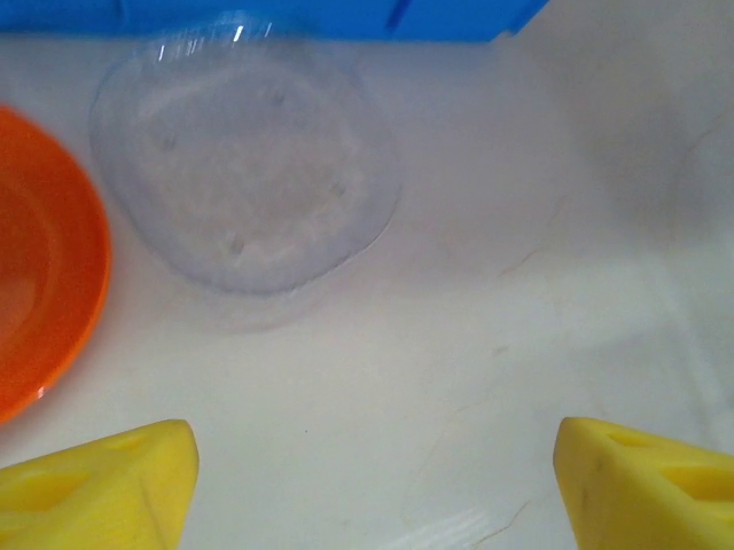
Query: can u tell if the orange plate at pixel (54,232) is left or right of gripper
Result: left
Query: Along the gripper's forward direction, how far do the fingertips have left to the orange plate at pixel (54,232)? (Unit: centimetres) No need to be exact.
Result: ~11 centimetres
